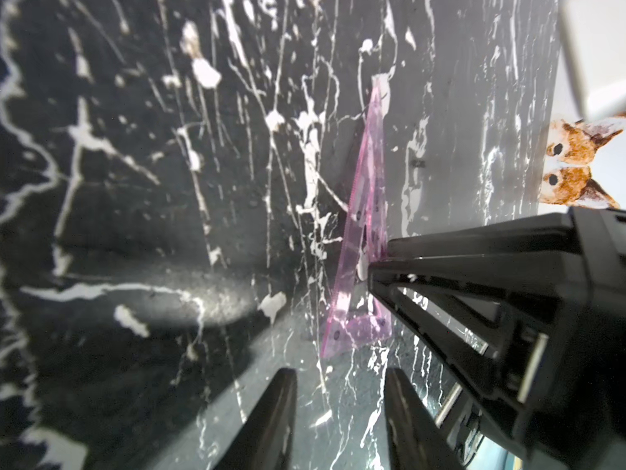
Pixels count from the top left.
end effector to the pink ruler located at (359, 320) axial:
4.5 cm.
